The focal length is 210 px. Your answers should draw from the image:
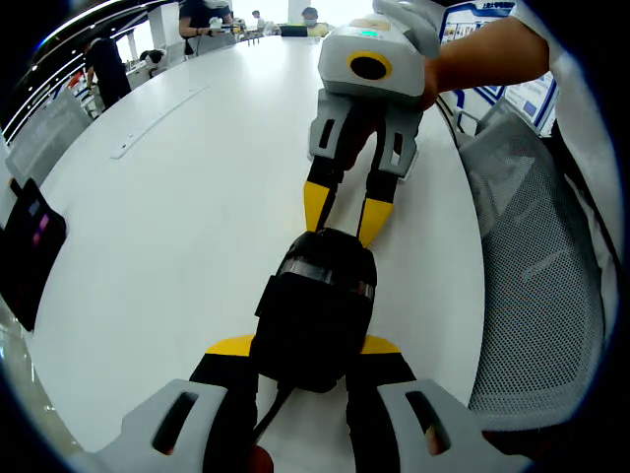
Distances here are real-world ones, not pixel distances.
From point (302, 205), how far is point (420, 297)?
0.149 meters

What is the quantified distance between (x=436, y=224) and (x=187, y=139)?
14.74 inches

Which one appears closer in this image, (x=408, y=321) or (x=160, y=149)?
(x=408, y=321)

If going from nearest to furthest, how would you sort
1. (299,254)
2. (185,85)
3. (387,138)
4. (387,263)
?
1. (299,254)
2. (387,138)
3. (387,263)
4. (185,85)

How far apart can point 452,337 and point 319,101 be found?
25.3 centimetres

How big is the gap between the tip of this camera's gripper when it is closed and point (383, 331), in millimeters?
70

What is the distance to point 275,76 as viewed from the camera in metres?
0.415

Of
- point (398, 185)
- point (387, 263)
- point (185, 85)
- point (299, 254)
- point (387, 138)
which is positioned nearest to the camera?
point (299, 254)

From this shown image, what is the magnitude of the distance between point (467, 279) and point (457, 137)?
1.028 ft

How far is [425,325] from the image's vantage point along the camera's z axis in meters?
0.158

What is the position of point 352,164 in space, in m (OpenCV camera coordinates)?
(0.040, -0.071, 0.184)

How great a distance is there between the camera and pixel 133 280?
158 millimetres

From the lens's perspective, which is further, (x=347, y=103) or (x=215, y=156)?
(x=215, y=156)

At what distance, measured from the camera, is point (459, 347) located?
0.150m

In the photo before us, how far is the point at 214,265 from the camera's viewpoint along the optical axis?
0.176m

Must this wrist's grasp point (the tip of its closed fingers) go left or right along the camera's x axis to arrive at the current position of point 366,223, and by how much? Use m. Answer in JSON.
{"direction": "right", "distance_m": 0.041}

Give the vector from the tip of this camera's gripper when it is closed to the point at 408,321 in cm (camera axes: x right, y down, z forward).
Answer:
(8.2, 1.3, 4.3)

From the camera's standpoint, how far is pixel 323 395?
0.123 m

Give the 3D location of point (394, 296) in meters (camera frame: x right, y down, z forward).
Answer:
(0.074, 0.049, 0.168)

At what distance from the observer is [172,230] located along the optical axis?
0.189 meters

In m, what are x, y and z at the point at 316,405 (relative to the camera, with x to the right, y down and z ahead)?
(0.005, 0.122, 0.118)

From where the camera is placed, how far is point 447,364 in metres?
0.143

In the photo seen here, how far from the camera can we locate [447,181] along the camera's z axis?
247mm

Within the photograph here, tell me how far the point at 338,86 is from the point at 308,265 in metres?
0.138

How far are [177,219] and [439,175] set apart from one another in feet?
1.135

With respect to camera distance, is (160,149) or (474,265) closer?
(474,265)

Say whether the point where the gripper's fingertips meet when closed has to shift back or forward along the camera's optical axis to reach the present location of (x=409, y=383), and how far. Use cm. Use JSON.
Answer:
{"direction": "back", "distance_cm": 5.9}
